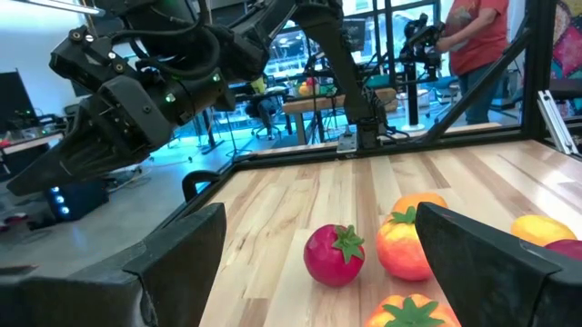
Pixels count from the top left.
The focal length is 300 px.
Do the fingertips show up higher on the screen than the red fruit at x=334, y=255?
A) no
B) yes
B)
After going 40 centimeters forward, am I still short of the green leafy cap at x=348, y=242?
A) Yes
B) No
B)
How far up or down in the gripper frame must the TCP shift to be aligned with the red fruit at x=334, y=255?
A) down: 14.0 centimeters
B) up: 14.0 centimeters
A)
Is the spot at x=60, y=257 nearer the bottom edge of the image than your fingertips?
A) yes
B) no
A)
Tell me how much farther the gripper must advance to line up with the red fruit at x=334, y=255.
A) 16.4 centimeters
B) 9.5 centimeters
A)
